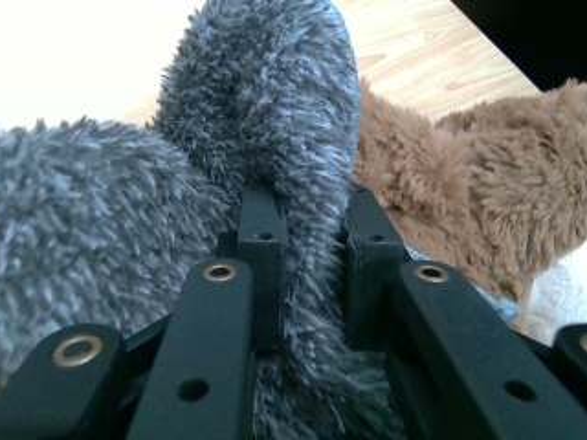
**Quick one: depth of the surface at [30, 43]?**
Roughly 9.2 in

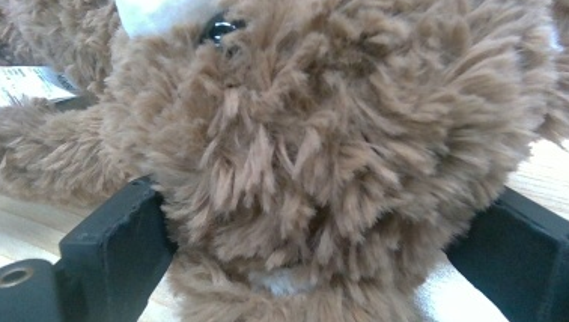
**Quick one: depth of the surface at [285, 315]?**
Roughly 2.7 in

